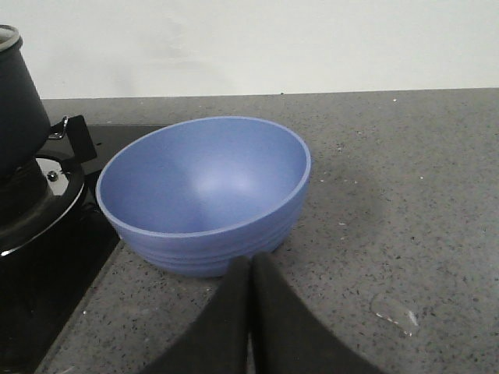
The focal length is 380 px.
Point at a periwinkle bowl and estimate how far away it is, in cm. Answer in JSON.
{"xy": [204, 191], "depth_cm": 32.8}
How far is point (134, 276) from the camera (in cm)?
28.4
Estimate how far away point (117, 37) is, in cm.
54.8
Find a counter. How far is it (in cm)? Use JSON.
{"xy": [437, 202], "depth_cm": 31.8}
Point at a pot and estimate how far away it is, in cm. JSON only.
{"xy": [17, 102], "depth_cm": 29.7}
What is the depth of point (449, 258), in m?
0.27
